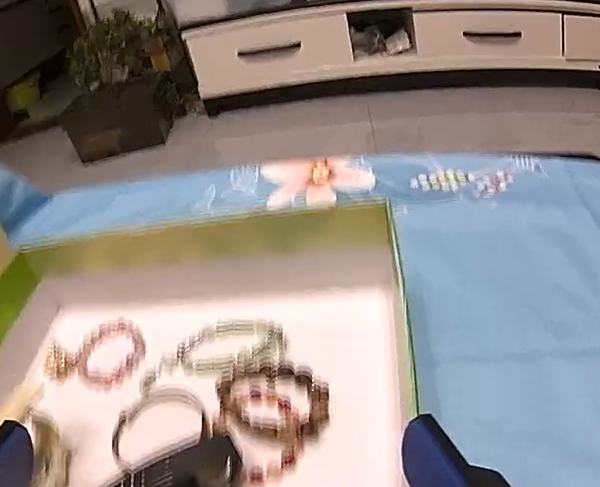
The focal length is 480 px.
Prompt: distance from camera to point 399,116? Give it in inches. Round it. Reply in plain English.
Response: Estimated at 64 inches.

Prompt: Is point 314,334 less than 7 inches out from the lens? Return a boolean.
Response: False

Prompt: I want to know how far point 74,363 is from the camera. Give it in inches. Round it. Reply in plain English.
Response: 12 inches or so.

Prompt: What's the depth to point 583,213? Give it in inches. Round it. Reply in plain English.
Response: I'd estimate 15 inches.

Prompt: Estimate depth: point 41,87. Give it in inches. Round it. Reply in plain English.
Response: I'd estimate 116 inches.

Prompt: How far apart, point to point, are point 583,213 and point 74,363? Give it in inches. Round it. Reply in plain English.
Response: Roughly 17 inches in a straight line.

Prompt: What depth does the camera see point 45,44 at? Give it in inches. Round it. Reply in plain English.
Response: I'd estimate 117 inches.

